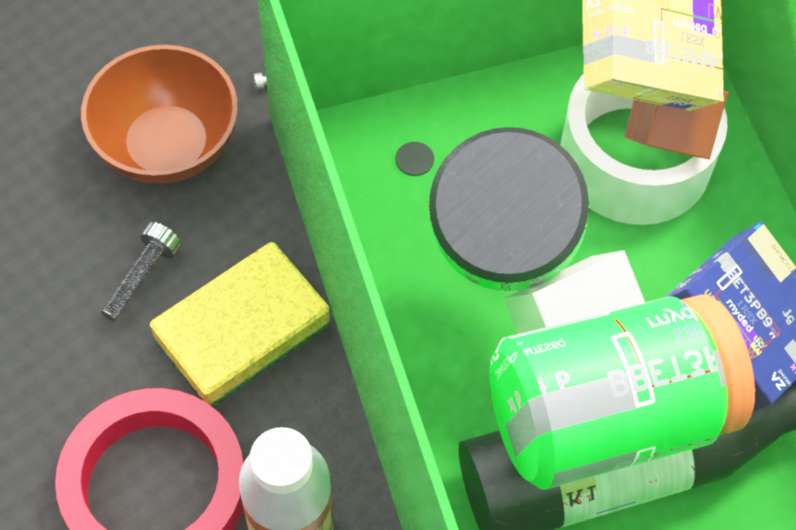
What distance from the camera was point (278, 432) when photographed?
0.75m

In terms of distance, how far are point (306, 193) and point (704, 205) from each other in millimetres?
254

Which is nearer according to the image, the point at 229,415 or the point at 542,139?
the point at 542,139

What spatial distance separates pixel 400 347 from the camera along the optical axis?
2.939 ft

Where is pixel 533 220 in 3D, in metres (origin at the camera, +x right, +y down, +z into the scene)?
(0.071, -0.023, 0.796)

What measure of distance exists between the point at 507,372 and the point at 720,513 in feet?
0.61

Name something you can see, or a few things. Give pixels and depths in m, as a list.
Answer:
- cube (676,127): 0.877 m
- sponge (240,324): 0.877 m

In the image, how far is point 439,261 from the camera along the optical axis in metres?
0.92

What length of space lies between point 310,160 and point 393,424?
15.4 centimetres

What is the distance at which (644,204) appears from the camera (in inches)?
35.91

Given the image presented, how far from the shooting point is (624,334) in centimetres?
74.0

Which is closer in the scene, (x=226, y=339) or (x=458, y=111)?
(x=226, y=339)

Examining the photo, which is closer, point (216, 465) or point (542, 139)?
point (542, 139)

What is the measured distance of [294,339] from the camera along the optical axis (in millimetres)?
883

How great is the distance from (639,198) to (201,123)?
0.923 feet

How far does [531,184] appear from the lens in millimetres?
799

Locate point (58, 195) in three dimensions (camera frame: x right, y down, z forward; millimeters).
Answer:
(-212, -43, 943)

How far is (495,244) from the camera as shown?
0.80 m
